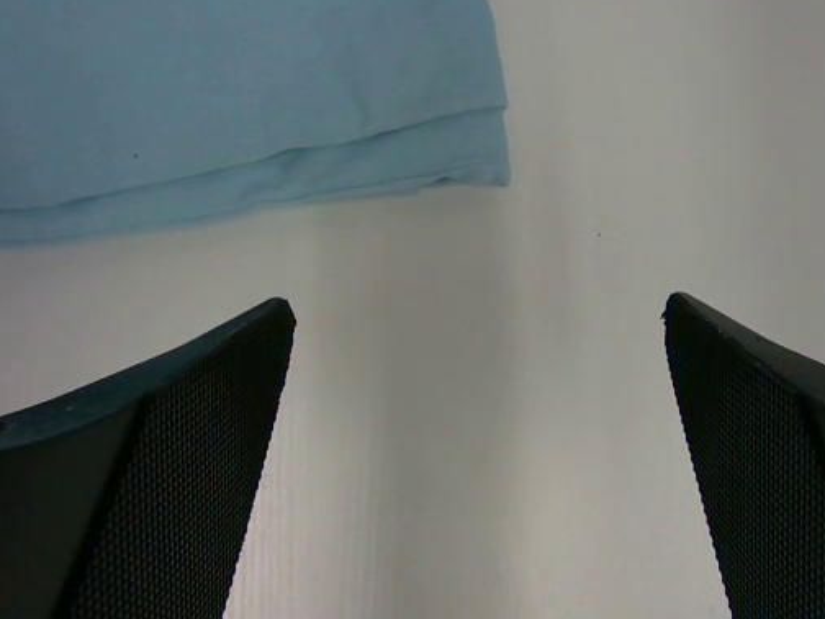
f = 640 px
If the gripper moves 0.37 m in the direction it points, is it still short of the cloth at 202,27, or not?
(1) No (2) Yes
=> (1)
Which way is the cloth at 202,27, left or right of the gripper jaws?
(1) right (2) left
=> (2)
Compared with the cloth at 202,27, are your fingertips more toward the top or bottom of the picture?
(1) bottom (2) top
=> (1)
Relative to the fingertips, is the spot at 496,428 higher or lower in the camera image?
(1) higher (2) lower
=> (2)
